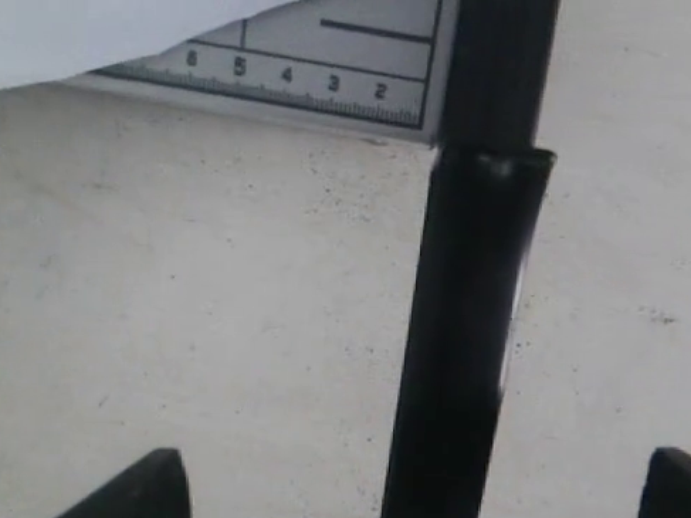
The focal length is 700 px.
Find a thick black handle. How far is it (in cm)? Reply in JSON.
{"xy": [485, 195], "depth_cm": 11.7}
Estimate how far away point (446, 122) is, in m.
0.122
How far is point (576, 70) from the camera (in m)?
0.186
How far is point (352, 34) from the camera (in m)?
0.149
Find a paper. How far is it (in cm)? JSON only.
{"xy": [24, 41], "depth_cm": 14.7}
